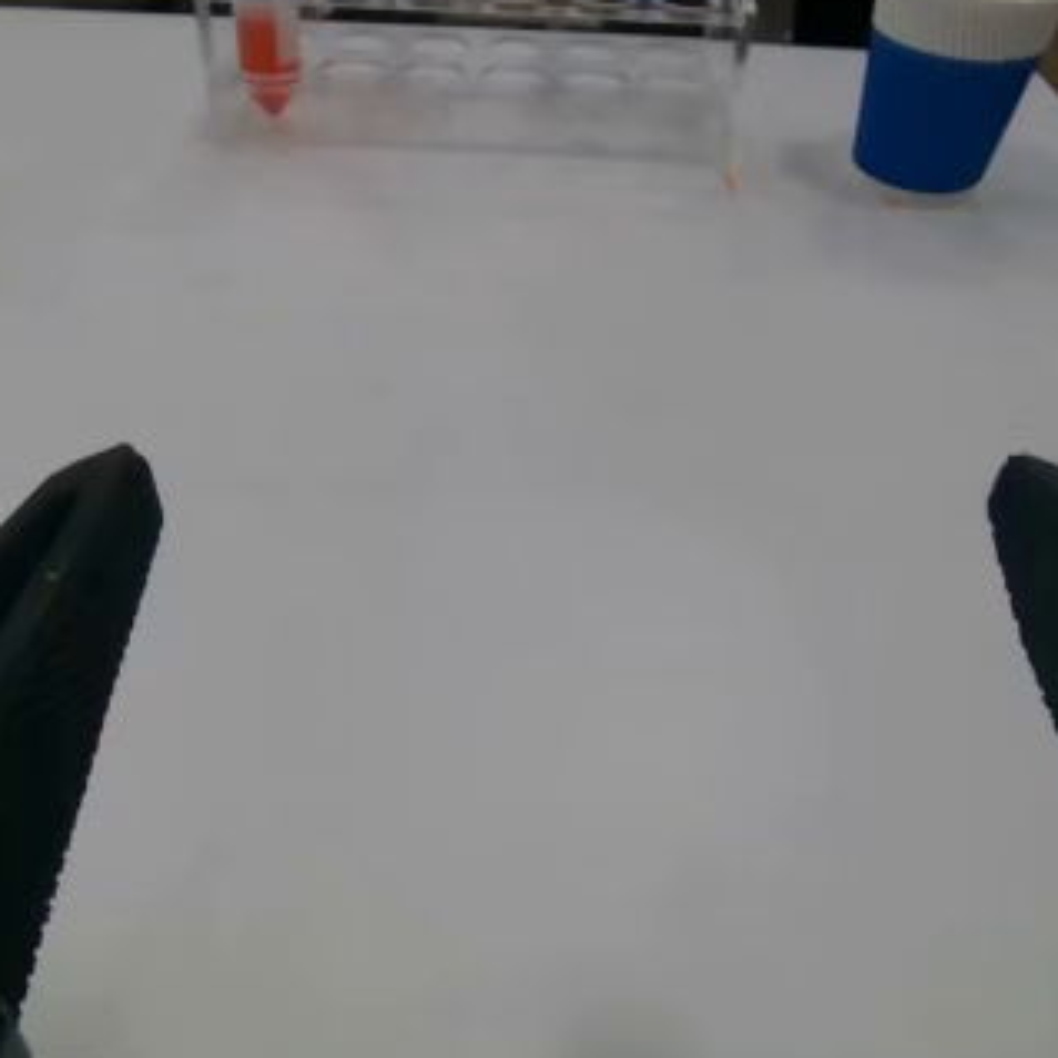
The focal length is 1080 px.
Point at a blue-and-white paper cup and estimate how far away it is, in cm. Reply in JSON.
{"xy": [963, 34], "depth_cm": 42.6}
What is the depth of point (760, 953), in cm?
23.4
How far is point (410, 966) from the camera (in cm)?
22.9
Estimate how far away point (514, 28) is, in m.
0.513
